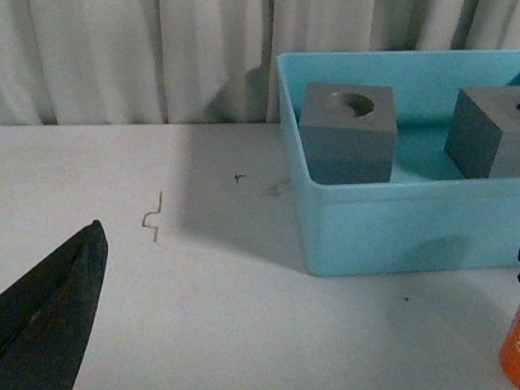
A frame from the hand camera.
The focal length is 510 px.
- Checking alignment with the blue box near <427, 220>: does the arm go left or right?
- right
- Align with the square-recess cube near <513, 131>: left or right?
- right
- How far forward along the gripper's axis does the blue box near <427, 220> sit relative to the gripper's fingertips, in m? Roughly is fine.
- 0.22 m
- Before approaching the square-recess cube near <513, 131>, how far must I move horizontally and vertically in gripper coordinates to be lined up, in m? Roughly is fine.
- right 0.23 m; down 0.17 m
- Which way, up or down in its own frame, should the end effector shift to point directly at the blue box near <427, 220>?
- down
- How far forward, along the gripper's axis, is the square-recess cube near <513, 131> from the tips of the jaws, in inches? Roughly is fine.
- 13 in
